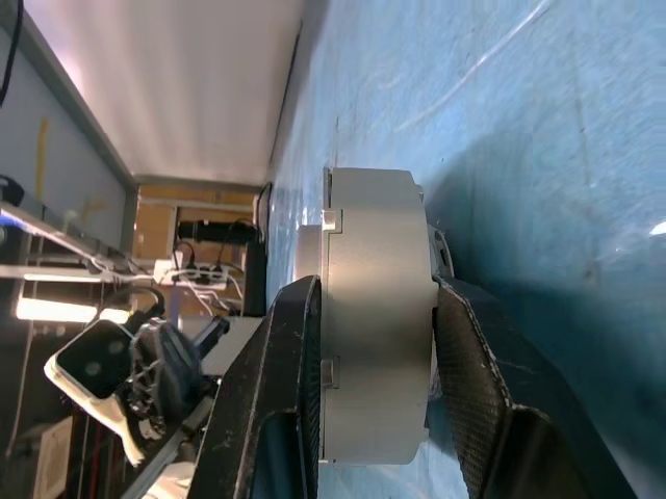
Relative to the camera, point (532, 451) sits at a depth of 0.06 m.
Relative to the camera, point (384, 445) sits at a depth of 0.10 m.
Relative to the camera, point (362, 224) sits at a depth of 0.10 m.
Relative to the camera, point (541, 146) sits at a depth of 0.10 m.
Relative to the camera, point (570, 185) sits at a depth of 0.09 m.
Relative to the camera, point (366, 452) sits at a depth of 0.10 m.
